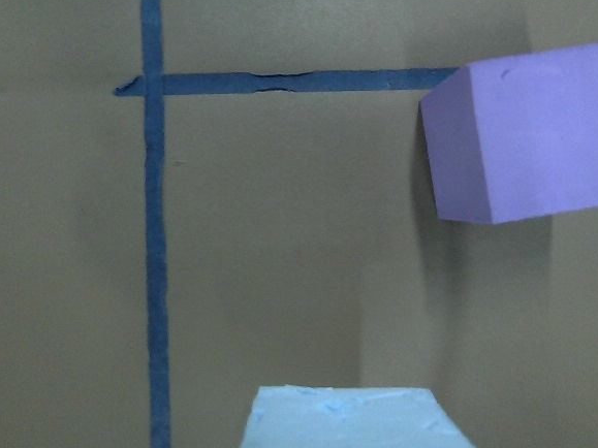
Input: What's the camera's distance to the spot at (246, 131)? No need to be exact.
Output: It's 23 centimetres away.
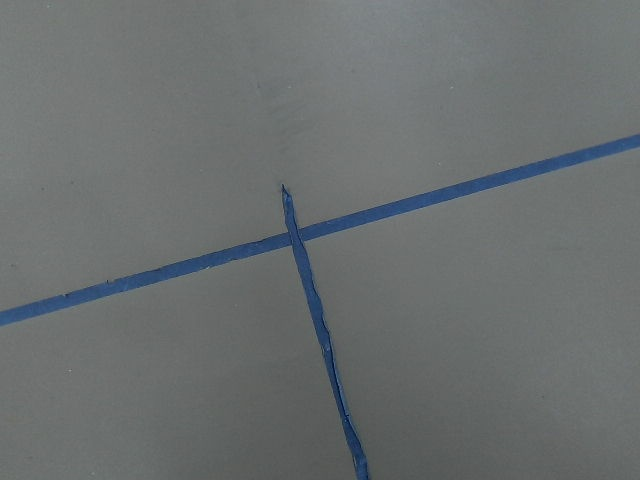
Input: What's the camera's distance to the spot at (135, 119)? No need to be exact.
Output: It's 35 centimetres away.
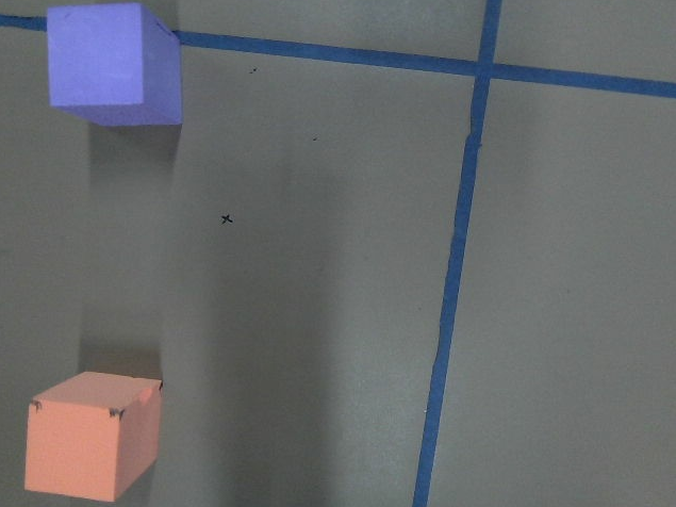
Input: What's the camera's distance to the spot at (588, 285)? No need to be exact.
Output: It's 34 centimetres away.
